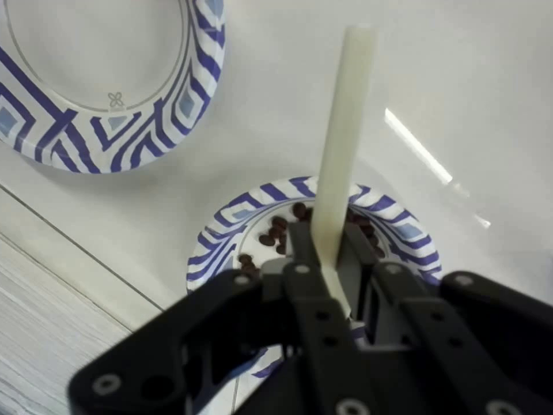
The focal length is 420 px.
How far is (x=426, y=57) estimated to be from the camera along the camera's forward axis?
0.229 meters

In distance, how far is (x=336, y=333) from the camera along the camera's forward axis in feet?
0.303

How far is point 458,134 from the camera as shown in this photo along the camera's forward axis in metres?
0.245

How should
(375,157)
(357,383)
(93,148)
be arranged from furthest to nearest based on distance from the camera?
(375,157) → (93,148) → (357,383)

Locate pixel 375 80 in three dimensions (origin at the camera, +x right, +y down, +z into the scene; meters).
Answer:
(0.053, -0.069, 0.235)

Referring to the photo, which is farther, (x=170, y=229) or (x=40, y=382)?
(x=170, y=229)

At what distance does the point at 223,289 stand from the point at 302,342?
0.032 meters

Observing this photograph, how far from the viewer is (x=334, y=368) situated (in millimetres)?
80

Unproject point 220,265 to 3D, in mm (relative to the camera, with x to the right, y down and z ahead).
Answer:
(-36, 37, 265)

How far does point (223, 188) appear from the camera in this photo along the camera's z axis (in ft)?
0.867

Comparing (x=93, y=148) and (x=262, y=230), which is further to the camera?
(x=262, y=230)

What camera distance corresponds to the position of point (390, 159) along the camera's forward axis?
25.2cm

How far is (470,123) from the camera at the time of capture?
0.242 metres

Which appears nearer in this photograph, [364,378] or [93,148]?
[364,378]

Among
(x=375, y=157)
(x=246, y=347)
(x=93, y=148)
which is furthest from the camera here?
(x=375, y=157)

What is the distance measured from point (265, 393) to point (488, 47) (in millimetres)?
216

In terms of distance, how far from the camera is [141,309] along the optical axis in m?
0.302

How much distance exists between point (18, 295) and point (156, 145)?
13.7 centimetres

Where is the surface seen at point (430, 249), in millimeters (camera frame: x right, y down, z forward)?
(81, 22, 231)

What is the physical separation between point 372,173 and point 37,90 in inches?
7.96

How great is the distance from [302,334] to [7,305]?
9.06 inches

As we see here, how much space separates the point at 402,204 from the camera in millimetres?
263

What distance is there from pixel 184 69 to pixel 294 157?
81mm
